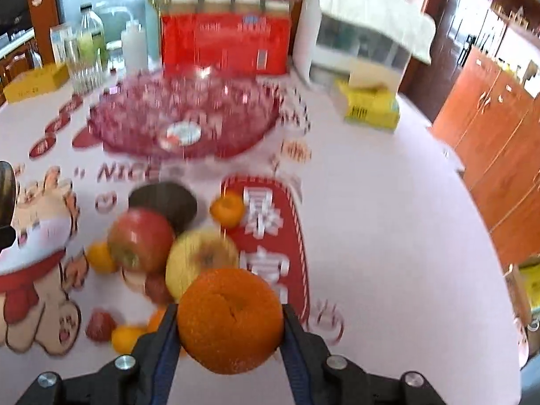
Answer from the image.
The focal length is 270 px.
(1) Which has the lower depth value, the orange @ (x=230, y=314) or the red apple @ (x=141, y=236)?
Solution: The orange
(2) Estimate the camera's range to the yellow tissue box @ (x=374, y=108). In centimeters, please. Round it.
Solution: Approx. 43 centimeters
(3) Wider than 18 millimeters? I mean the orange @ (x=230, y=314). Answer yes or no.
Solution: Yes
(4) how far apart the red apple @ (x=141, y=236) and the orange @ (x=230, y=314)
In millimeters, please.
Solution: Approx. 157 millimeters
